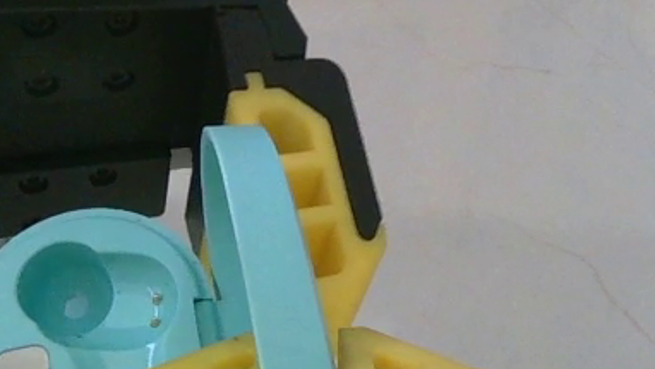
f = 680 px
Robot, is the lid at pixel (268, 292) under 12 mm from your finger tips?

no

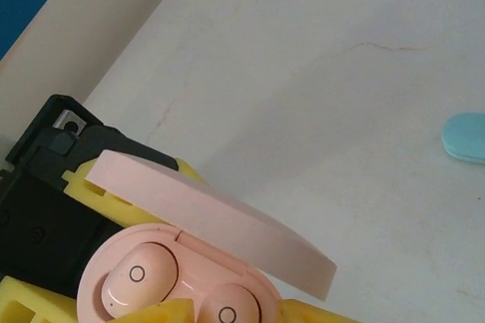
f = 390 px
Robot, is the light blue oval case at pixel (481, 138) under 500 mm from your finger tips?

yes

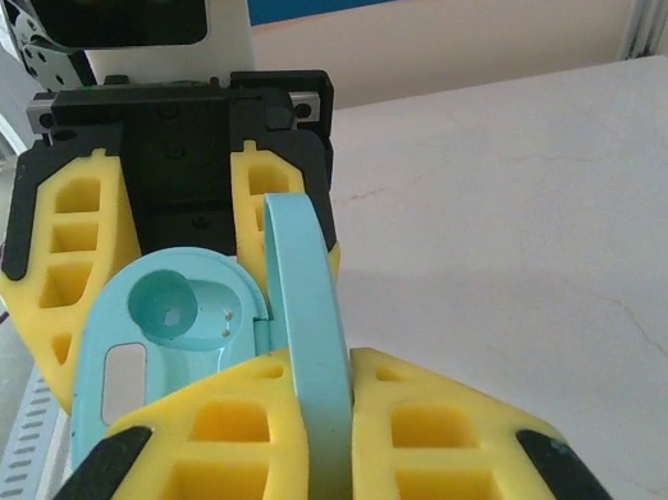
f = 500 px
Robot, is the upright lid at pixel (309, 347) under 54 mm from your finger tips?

yes

